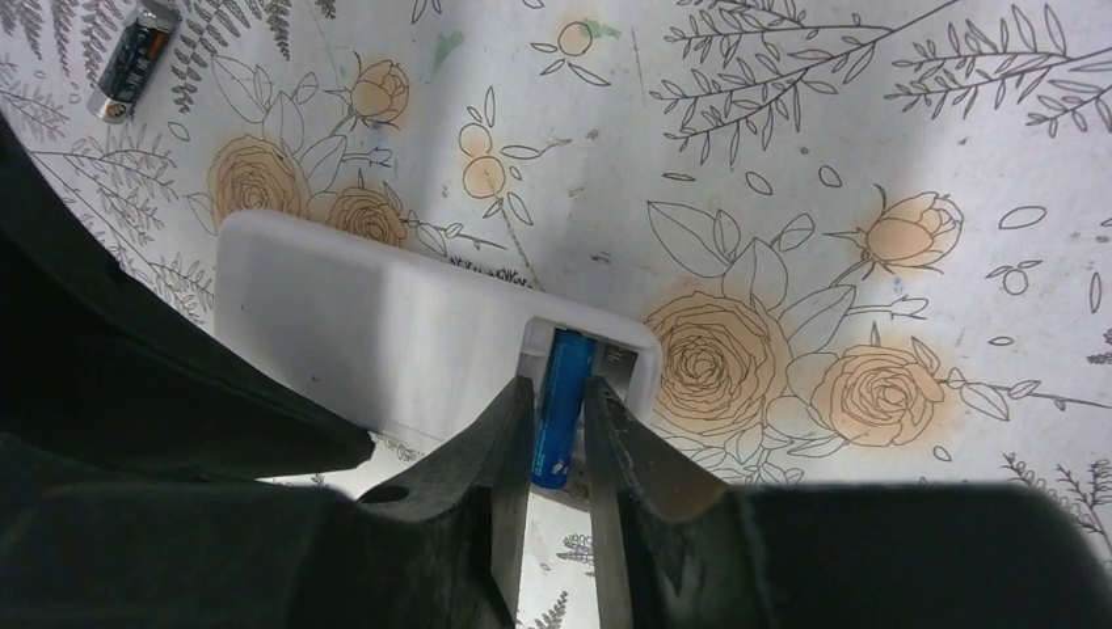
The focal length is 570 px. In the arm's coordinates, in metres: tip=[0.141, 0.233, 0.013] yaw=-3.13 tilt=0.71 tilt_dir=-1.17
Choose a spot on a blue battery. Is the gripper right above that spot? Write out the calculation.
Blue battery: pixel (565, 361)
Where the gripper would land: (558, 390)
Gap right in the picture ≈ 0.003 m
Gap up in the picture ≈ 0.009 m
Picture right, in the arm's axes = (cos(yaw), sin(yaw)) = (cos(-3.13), sin(-3.13)) = (-1.000, -0.012)
Picture up, in the arm's axes = (-sin(yaw), cos(yaw)) = (0.012, -1.000)
Move = gap right · picture right + gap up · picture up = 0.003 · (-1.000, -0.012) + 0.009 · (0.012, -1.000) = (-0.003, -0.009) m
Goal = tip + move = (0.141, 0.233) + (-0.003, -0.009) = (0.138, 0.224) m
Length of the move = √((-0.003)² + (-0.009)²) = 0.009 m
Lined up (within 0.02 m)? 0.009 < 0.02, so yes
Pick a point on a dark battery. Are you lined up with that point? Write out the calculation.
Dark battery: pixel (135, 59)
Where the gripper would land: (558, 390)
Gap right in the picture ≈ -0.137 m
Gap up in the picture ≈ 0.093 m
Picture right, in the arm's axes = (cos(yaw), sin(yaw)) = (cos(-3.13), sin(-3.13)) = (-1.000, -0.012)
Picture up, in the arm's axes = (-sin(yaw), cos(yaw)) = (0.012, -1.000)
Move = gap right · picture right + gap up · picture up = -0.137 · (-1.000, -0.012) + 0.093 · (0.012, -1.000) = (0.138, -0.091) m
Goal = tip + move = (0.141, 0.233) + (0.138, -0.091) = (0.279, 0.142) m
Length of the move = √(0.138² + (-0.091)²) = 0.165 m
Lined up (within 0.02 m)? 0.165 ≥ 0.02, so no
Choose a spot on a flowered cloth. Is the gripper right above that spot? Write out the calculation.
Flowered cloth: pixel (787, 130)
Where the gripper would land: (558, 390)
Gap right in the picture ≈ 0.052 m
Gap up in the picture ≈ 0.064 m
Picture right, in the arm's axes = (cos(yaw), sin(yaw)) = (cos(-3.13), sin(-3.13)) = (-1.000, -0.012)
Picture up, in the arm's axes = (-sin(yaw), cos(yaw)) = (0.012, -1.000)
Move = gap right · picture right + gap up · picture up = 0.052 · (-1.000, -0.012) + 0.064 · (0.012, -1.000) = (-0.051, -0.065) m
Goal = tip + move = (0.141, 0.233) + (-0.051, -0.065) = (0.090, 0.168) m
Length of the move = √((-0.051)² + (-0.065)²) = 0.083 m
Lined up (within 0.02 m)? 0.083 ≥ 0.02, so no
